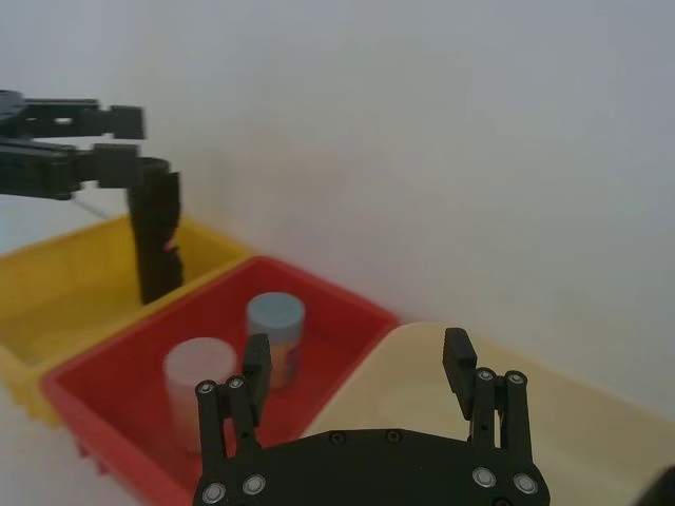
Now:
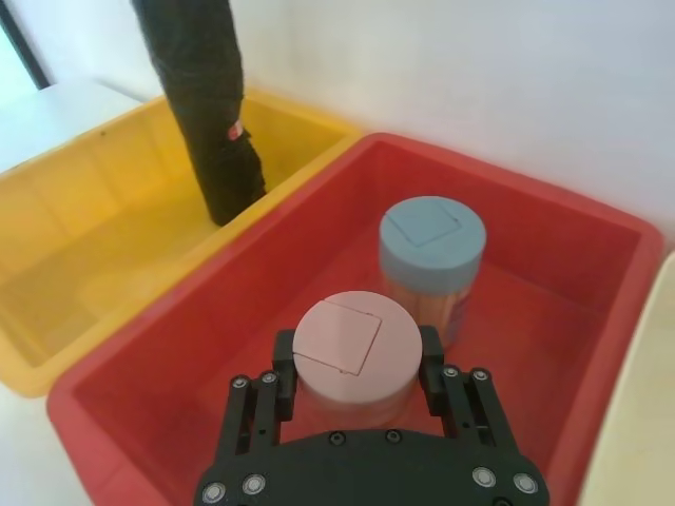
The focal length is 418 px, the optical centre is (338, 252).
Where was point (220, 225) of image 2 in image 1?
[147, 303]
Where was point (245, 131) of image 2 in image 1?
[176, 246]
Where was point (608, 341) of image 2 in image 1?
[354, 366]
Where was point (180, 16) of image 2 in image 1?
[151, 183]
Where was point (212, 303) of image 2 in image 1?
[143, 343]
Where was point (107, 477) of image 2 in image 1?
[79, 416]
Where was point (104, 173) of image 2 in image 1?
[67, 262]
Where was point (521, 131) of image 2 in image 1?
[337, 262]
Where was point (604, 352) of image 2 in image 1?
[350, 370]
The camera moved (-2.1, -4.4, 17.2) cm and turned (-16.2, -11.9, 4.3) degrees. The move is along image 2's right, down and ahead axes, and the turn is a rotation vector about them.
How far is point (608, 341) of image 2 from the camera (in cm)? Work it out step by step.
Same point in image 1: (354, 366)
Lens distortion: small
Without the rotation = (354, 366) rotated by (16.2, 11.9, -4.3) degrees = (445, 242)
Shift in x = 445 - 608 = -163 px
Pixels from centre = 445 - 338 = 107 px
Depth = (focal length * move right - pixels from centre * move ahead) / shift = (418 * (-2.1) - 107 * 17.2) / (-163) = (-877.8 - 1840.4) / (-163) = -2718.2 / (-163) = 16.7 cm
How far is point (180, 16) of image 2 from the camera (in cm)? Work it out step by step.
Same point in image 1: (151, 183)
Lens distortion: small
Without the rotation = (151, 183) rotated by (16.2, 11.9, -4.3) degrees = (228, 74)
Shift in y = 74 - 16 = 58 px
Pixels from centre = 74 - 252 = -178 px
Depth = (focal length * move down - pixels from centre * move ahead) / shift = (418 * (-4.4) - (-178) * 17.2) / 58 = (-1839.2 - (-3061.6)) / 58 = 1222.4 / 58 = 21.1 cm
